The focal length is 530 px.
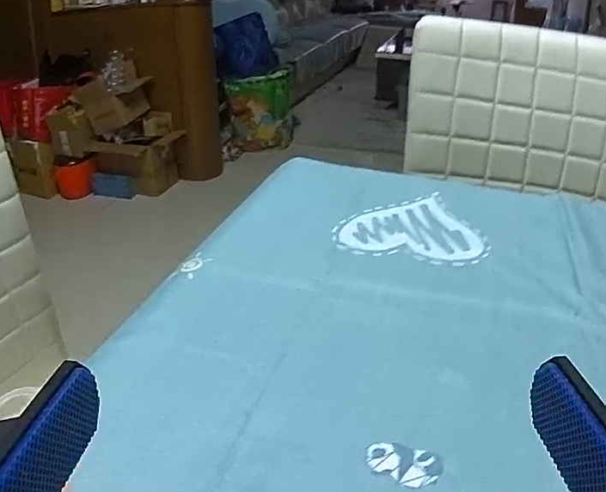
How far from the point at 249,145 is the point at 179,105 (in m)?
0.538

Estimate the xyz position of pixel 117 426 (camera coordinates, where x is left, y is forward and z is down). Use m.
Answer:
(0.134, 0.350, 0.131)

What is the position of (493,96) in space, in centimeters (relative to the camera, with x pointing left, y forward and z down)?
(-29.9, 77.1, -23.3)

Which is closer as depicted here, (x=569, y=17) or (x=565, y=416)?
(x=565, y=416)

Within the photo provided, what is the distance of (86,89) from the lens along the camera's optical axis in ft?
7.222

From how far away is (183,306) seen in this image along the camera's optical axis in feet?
1.550

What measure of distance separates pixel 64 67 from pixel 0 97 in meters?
0.396

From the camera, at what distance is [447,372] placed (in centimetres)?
39.4

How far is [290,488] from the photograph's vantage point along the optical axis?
1.018 feet

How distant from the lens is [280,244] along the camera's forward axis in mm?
560

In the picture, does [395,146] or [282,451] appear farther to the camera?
[395,146]

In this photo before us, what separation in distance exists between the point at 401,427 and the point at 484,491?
0.251 feet

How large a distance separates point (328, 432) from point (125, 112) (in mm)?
2202

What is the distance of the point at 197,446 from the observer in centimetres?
33.9

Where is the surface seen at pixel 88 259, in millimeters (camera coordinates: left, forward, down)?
(836, 1948, 58)

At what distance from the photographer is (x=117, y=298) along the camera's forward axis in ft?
5.748

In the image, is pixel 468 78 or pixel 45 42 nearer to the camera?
pixel 468 78

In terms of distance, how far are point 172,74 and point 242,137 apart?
0.600 m

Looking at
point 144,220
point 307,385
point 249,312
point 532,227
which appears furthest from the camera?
point 144,220

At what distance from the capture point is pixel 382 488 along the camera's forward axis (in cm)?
30.8

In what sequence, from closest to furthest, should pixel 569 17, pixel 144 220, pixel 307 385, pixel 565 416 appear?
pixel 565 416, pixel 307 385, pixel 144 220, pixel 569 17

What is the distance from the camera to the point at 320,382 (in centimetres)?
39.1

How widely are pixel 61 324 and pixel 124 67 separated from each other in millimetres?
1254
